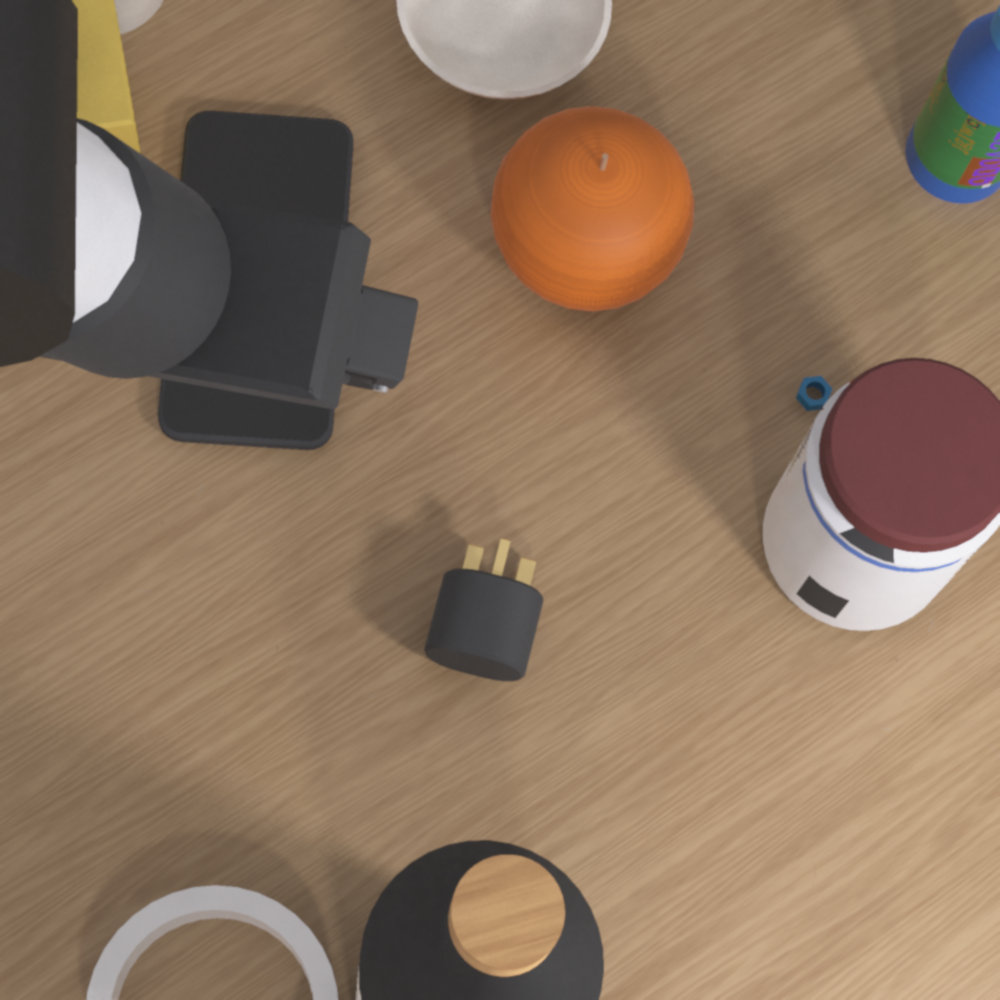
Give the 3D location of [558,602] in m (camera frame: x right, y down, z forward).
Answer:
(0.024, 0.042, 0.951)

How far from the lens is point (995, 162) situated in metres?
0.980

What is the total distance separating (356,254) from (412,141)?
0.363 metres

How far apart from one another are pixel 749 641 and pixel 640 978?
144 millimetres

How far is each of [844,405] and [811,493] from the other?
36 mm

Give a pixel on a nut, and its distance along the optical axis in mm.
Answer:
[820, 386], 983 mm

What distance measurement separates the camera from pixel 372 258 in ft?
3.254

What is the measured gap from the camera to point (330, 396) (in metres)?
0.657

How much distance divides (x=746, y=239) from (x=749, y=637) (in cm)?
17.8

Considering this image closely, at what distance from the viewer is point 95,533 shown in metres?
0.947

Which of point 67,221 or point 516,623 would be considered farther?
point 516,623

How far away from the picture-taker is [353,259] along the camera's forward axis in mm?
655

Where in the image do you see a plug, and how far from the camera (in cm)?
(485,618), 91.0 cm

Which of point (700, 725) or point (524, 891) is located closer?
point (524, 891)

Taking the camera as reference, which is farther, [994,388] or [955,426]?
[994,388]

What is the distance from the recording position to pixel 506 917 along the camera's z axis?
61.1cm

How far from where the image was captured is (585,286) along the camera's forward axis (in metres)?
0.940

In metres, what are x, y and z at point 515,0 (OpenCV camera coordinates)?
(0.007, -0.221, 1.030)

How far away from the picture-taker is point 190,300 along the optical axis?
0.625 m
